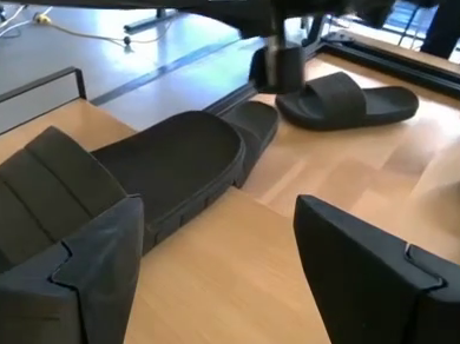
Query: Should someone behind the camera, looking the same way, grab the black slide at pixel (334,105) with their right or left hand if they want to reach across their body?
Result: left
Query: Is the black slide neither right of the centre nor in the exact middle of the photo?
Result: no
